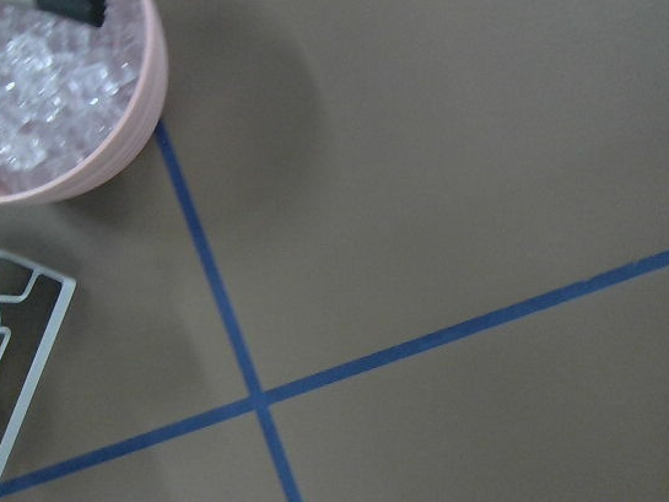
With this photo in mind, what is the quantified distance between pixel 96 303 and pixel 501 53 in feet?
1.089

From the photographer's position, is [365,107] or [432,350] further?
[365,107]

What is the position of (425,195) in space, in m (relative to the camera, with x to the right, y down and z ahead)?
(0.061, -0.037, 0.390)

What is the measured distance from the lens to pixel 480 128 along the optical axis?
392mm

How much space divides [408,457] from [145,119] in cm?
27.0

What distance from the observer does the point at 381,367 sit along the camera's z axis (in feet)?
1.242

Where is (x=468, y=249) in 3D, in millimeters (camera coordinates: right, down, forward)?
(89, -1, 383)

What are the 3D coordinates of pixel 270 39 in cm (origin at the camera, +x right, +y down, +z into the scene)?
(-4.6, -15.2, 41.4)

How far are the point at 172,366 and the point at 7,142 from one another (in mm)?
183

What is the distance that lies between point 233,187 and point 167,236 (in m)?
0.059

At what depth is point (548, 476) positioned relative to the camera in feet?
1.183

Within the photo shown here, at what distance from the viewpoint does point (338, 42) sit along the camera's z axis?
40.9 centimetres

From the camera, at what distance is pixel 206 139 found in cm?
40.9

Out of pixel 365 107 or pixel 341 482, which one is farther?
pixel 365 107

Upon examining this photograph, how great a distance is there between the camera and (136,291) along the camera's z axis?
401 mm

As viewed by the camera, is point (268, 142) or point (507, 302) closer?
point (507, 302)

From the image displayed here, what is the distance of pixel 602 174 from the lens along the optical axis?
38.0cm

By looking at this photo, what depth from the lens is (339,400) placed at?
1.242 ft

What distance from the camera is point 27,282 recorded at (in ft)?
1.329

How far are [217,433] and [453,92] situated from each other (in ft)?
0.929

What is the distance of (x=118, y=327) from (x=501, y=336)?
0.263 m
